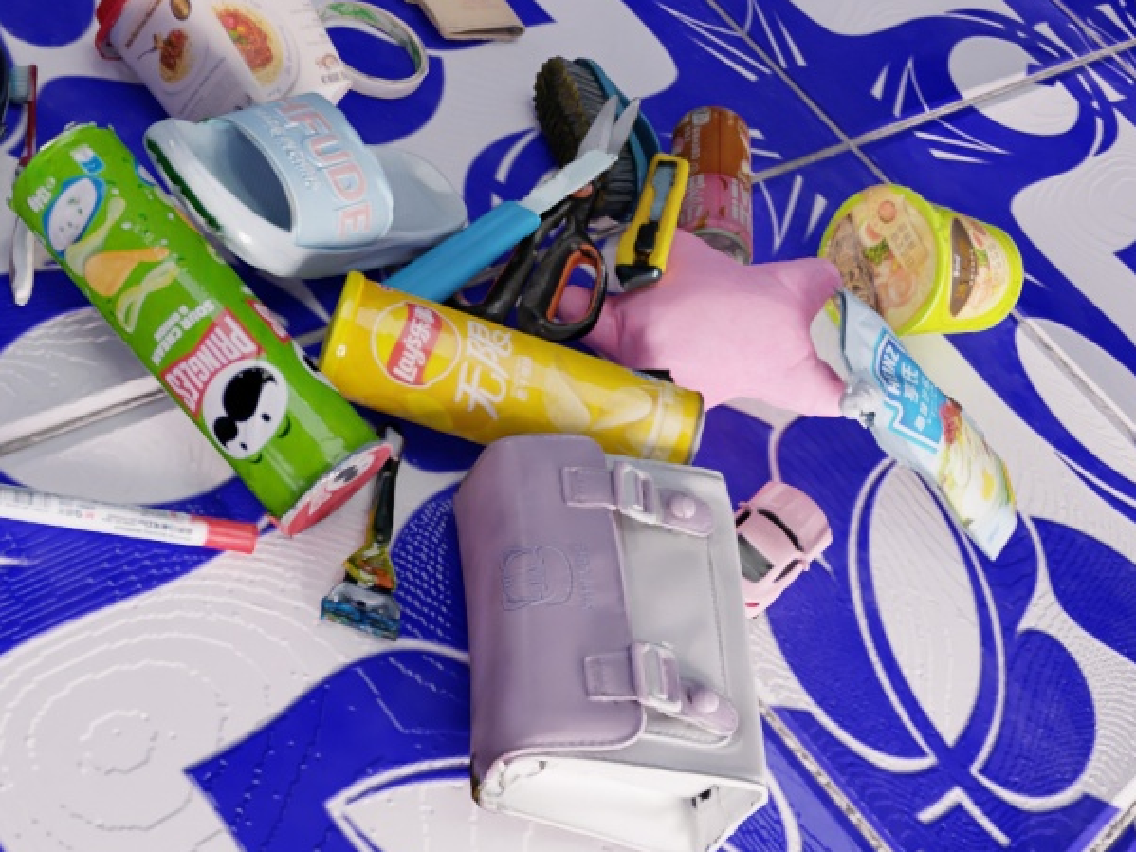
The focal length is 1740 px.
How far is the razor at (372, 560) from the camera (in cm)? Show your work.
Edge pixels: (387, 427), (384, 639)
True size across the view ~ 11.2 cm
Apparent size = sqrt((387 - 384)**2 + (639 - 427)**2) = 212 px
Depth = focal length * true size / apparent size = 1740 * 11.2 / 212 = 91.9 cm
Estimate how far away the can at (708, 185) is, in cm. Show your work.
Edge pixels: (720, 107), (734, 259)
True size across the view ~ 10.8 cm
Apparent size = sqrt((734 - 720)**2 + (259 - 107)**2) = 153 px
Depth = focal length * true size / apparent size = 1740 * 10.8 / 153 = 122.8 cm
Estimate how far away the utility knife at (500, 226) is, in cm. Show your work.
Edge pixels: (406, 294), (617, 156)
True size across the view ~ 15.5 cm
Apparent size = sqrt((617 - 406)**2 + (294 - 156)**2) = 252 px
Depth = focal length * true size / apparent size = 1740 * 15.5 / 252 = 107.0 cm
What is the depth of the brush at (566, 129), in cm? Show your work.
Edge pixels: (548, 59), (631, 215)
True size across the view ~ 12.3 cm
Apparent size = sqrt((631 - 548)**2 + (215 - 59)**2) = 177 px
Depth = focal length * true size / apparent size = 1740 * 12.3 / 177 = 120.9 cm
